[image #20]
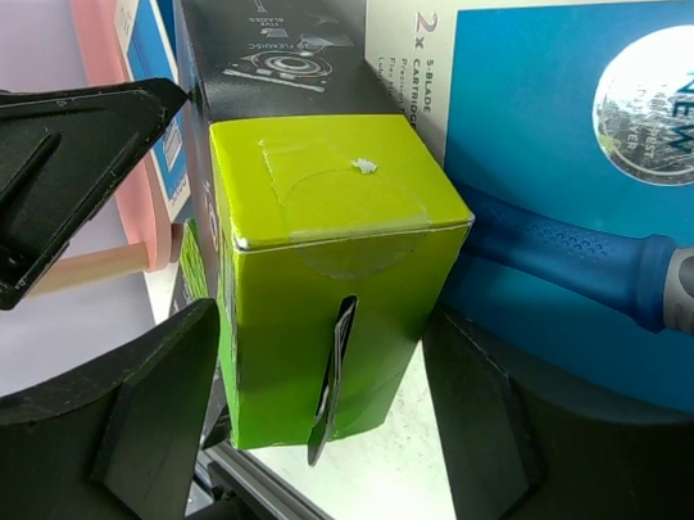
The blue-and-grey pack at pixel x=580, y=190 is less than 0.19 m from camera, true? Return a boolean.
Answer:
True
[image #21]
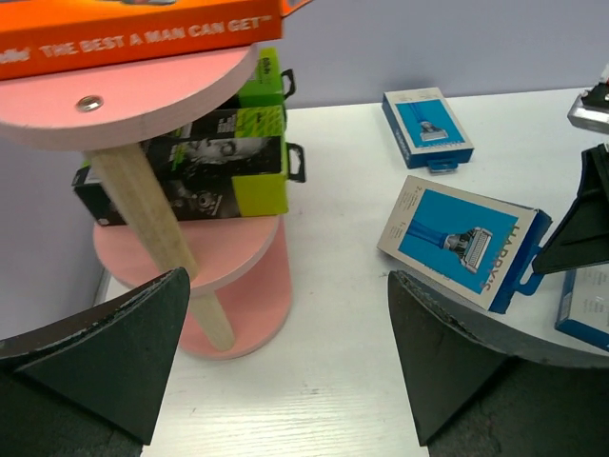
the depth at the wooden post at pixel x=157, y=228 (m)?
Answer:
Approximately 0.25 m.
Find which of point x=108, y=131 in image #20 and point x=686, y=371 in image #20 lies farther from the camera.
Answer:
Point x=108, y=131 in image #20.
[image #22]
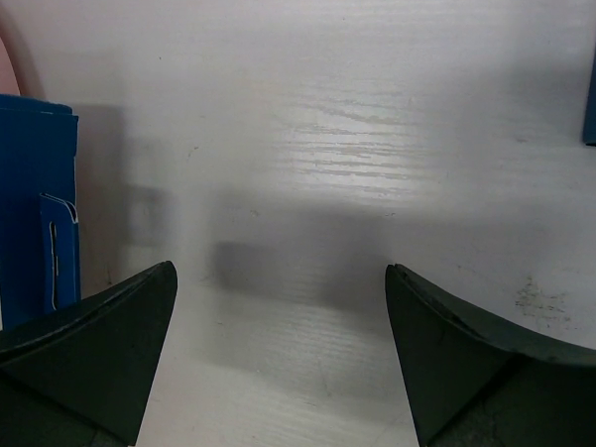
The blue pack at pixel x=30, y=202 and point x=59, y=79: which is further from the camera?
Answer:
Point x=59, y=79.
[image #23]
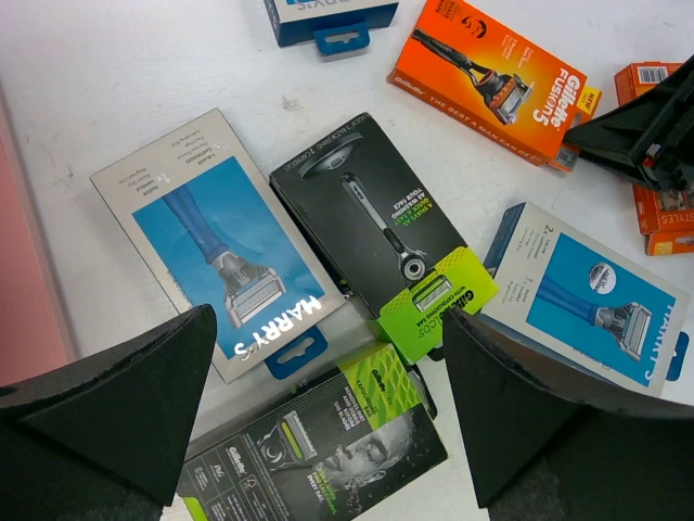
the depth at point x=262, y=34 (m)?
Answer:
Approximately 0.39 m.
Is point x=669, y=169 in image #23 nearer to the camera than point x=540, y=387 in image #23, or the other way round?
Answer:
Point x=540, y=387 in image #23.
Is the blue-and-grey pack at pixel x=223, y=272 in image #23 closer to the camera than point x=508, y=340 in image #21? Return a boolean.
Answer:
False
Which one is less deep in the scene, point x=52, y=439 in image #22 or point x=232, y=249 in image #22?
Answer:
Point x=52, y=439 in image #22.
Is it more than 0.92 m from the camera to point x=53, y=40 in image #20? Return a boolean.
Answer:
False
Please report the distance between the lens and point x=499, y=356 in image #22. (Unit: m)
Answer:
Approximately 0.07 m.
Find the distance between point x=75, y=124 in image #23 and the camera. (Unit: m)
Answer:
Approximately 0.35 m.
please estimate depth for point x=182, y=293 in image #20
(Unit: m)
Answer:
Approximately 0.34 m.
